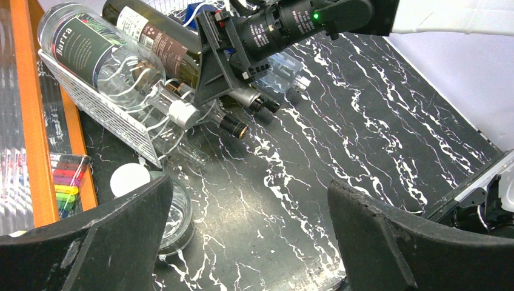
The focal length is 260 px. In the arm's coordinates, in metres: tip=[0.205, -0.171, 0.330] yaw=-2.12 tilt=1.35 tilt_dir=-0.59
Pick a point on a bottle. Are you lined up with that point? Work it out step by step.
Bottle: at (104, 57)
Where the gripper would land if it went straight down: (218, 245)
Error right in the image ≈ -0.164 m
Error up in the image ≈ 0.196 m
Image right, in the arm's axes = (cos(yaw), sin(yaw)) = (cos(-2.12), sin(-2.12)) = (-0.522, -0.853)
Image up, in the arm's axes = (-sin(yaw), cos(yaw)) = (0.853, -0.522)
Move = error right × image right + error up × image up = -0.164 × (-0.522, -0.853) + 0.196 × (0.853, -0.522) = (0.253, 0.038) m
Goal = tip + move = (0.205, -0.171) + (0.253, 0.038) = (0.458, -0.133) m
Distance to move = √(0.253² + 0.038²) = 0.256 m
Lined up (within 0.02 m)? 0.256 ≥ 0.02, so no
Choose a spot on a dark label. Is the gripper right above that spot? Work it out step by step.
Dark label: at (84, 42)
Where the gripper would land if it went straight down: (218, 245)
Error right in the image ≈ -0.190 m
Error up in the image ≈ 0.215 m
Image right, in the arm's axes = (cos(yaw), sin(yaw)) = (cos(-2.12), sin(-2.12)) = (-0.522, -0.853)
Image up, in the arm's axes = (-sin(yaw), cos(yaw)) = (0.853, -0.522)
Move = error right × image right + error up × image up = -0.190 × (-0.522, -0.853) + 0.215 × (0.853, -0.522) = (0.283, 0.050) m
Goal = tip + move = (0.205, -0.171) + (0.283, 0.050) = (0.488, -0.121) m
Distance to move = √(0.283² + 0.050²) = 0.287 m
Lined up (within 0.02 m)? 0.287 ≥ 0.02, so no
